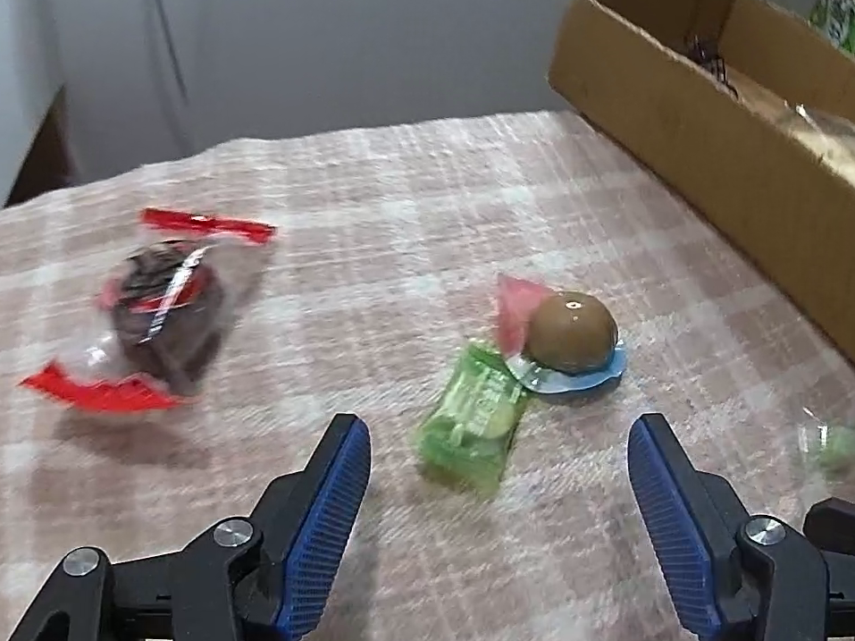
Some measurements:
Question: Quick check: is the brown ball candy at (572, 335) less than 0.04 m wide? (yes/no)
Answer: yes

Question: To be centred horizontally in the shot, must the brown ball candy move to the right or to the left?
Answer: left

